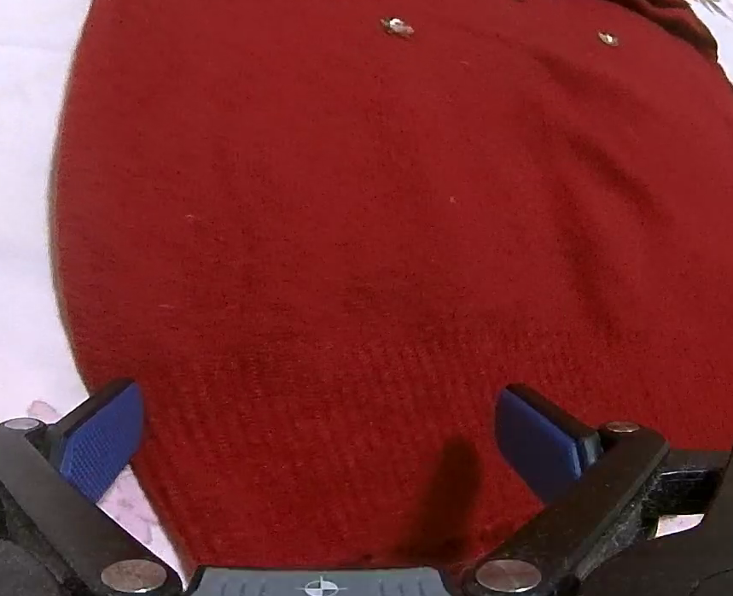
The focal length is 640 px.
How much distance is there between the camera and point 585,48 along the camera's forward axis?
0.328m

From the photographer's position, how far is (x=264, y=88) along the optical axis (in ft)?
0.704

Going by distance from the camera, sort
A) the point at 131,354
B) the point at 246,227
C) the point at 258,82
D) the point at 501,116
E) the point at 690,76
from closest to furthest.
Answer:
1. the point at 131,354
2. the point at 246,227
3. the point at 258,82
4. the point at 501,116
5. the point at 690,76

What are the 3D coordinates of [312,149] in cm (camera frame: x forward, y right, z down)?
(20.6, -1.8, -4.9)

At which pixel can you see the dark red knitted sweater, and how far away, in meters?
(406,178), 0.213 meters

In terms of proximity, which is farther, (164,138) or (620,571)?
(164,138)

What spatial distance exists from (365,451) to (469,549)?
3.7 cm

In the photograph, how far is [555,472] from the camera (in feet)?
0.368

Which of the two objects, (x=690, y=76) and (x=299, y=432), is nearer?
(x=299, y=432)

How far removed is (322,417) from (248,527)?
1.35 inches

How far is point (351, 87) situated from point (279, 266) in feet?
0.299

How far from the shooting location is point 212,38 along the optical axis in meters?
0.221

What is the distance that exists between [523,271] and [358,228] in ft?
0.190

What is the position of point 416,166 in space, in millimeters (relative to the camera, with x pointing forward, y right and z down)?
(219, 18, -46)

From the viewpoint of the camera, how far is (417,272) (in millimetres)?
193

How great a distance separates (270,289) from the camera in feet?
0.565

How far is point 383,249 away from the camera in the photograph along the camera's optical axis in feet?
0.634

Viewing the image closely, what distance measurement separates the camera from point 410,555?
0.147 m
